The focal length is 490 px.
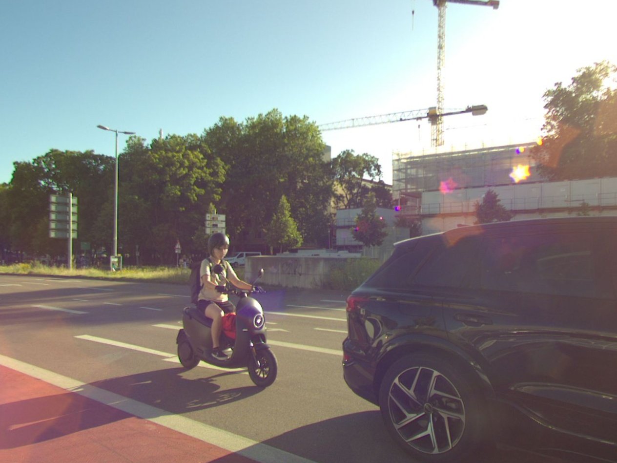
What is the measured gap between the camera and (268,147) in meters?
79.1

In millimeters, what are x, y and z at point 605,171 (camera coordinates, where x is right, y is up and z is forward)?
(30213, 5908, 50083)

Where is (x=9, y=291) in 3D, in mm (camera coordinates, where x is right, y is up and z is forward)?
(-12438, -2407, 20049)

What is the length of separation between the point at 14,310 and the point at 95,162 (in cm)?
7045

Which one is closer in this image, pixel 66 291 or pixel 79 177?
pixel 66 291

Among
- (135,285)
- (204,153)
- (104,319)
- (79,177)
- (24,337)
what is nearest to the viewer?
(24,337)

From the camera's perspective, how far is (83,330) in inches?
368

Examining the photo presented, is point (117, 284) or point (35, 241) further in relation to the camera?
point (35, 241)

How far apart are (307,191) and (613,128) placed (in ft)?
139

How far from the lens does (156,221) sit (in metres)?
66.9

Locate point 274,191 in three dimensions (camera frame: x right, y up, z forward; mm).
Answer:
(-5606, 6273, 79881)

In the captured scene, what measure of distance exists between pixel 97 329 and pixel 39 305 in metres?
6.25

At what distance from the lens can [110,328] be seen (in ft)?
31.0

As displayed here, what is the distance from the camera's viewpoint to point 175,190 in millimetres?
59156

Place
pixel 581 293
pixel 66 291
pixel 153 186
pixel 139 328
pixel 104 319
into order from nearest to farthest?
1. pixel 581 293
2. pixel 139 328
3. pixel 104 319
4. pixel 66 291
5. pixel 153 186

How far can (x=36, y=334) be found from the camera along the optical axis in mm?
8898

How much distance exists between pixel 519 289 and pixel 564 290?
28 centimetres

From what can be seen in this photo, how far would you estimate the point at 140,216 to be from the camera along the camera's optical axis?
59.2 meters

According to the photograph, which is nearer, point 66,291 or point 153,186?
point 66,291

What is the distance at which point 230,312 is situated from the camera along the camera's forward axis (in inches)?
228

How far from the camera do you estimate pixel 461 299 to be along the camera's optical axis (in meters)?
3.16

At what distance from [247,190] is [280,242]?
35.1 meters

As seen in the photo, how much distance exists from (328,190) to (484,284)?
254ft
